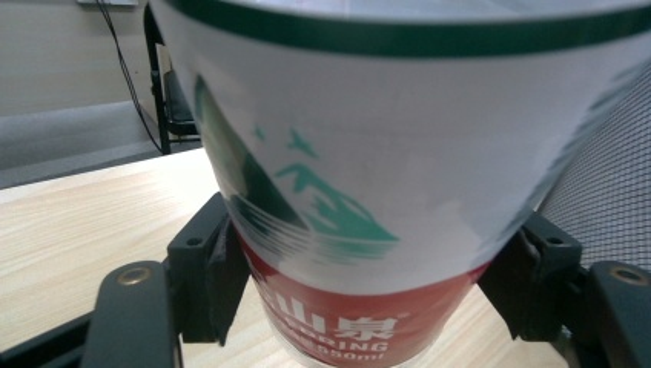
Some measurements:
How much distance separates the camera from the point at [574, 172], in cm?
23.4 cm.
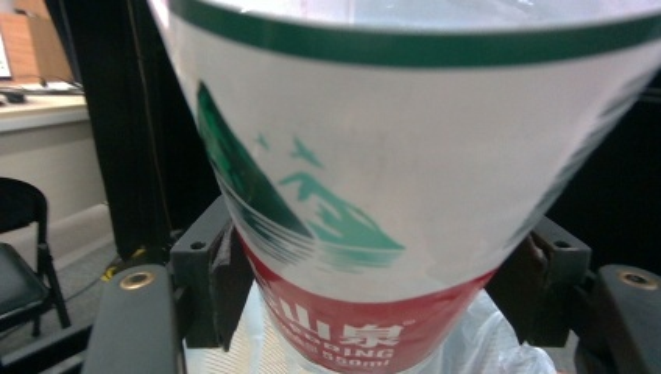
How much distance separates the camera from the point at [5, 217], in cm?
77.0 cm.
